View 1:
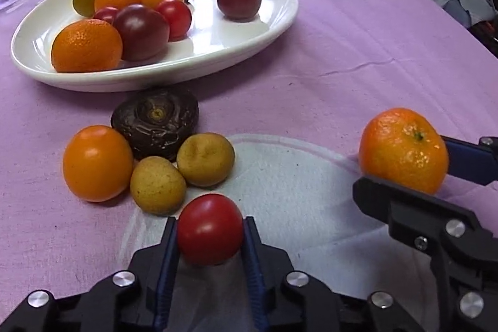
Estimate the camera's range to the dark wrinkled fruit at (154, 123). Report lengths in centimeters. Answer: about 13.9 centimeters
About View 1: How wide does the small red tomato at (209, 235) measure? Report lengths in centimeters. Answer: about 2.6 centimeters
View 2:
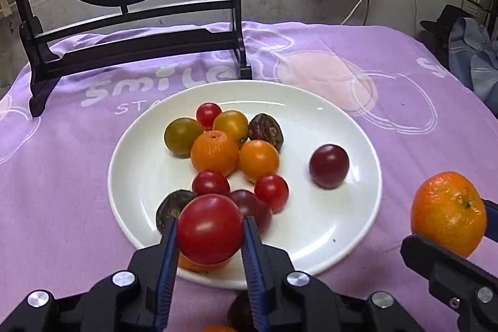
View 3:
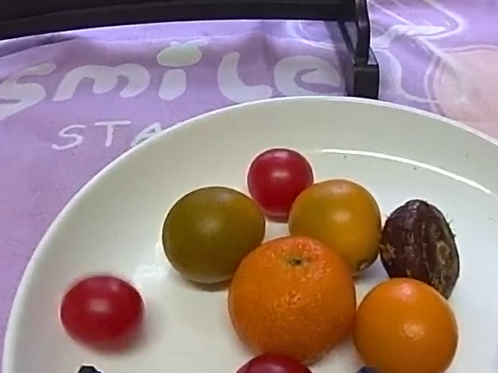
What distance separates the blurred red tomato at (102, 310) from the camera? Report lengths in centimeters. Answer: about 17.2 centimeters
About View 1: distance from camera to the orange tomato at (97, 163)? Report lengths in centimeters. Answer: about 11.7 centimeters
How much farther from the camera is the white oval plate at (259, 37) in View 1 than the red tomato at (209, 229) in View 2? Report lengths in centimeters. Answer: 5.2 centimeters
